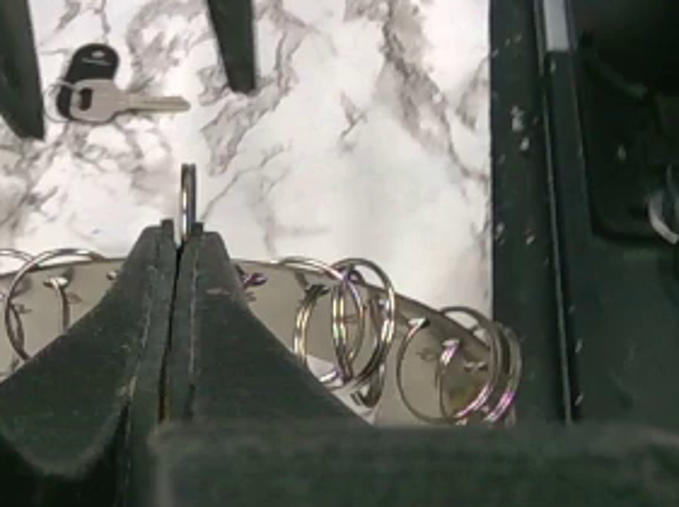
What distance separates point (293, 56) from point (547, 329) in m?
0.171

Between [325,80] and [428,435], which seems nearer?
[428,435]

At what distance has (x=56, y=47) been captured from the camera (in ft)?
1.426

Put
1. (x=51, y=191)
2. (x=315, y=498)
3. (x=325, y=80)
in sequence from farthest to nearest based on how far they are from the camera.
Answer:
(x=325, y=80) → (x=51, y=191) → (x=315, y=498)

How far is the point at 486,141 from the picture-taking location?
419mm

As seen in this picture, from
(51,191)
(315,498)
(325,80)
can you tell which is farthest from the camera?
(325,80)

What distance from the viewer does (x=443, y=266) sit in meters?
0.378

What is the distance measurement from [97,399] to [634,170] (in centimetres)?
35.6

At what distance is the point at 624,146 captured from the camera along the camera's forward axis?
41.3 cm

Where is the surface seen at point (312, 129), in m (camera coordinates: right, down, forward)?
(-0.012, -0.055, 0.415)

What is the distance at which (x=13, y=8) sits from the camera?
6.41 inches

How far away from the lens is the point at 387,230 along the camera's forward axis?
1.268 ft

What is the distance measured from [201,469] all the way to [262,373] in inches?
2.30

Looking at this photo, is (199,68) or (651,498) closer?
(651,498)

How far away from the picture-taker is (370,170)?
1.328 ft

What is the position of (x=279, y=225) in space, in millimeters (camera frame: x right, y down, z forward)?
(-25, -12, 384)

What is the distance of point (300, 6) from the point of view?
0.463m

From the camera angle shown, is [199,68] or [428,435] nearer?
[428,435]

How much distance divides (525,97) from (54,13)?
230 mm

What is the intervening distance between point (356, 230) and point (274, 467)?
352mm

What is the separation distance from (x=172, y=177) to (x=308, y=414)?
32.3 centimetres

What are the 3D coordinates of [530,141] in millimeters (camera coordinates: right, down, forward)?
(82, -50, 423)

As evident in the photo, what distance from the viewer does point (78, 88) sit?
41.4 centimetres
